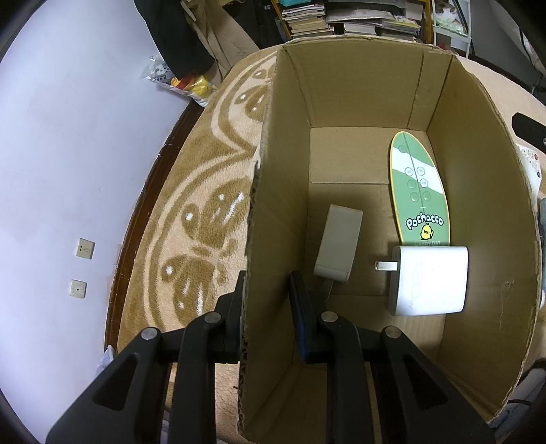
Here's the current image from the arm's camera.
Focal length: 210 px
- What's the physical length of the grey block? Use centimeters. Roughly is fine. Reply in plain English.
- 5 cm, roughly.
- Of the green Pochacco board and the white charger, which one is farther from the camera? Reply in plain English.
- The farther one is the green Pochacco board.
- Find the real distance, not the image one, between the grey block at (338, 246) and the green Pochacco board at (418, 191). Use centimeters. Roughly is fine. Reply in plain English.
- Around 10 cm, point to point.
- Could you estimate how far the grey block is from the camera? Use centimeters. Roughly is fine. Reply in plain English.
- Somewhere near 13 cm.
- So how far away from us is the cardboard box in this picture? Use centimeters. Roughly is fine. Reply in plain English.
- I'd estimate 14 cm.
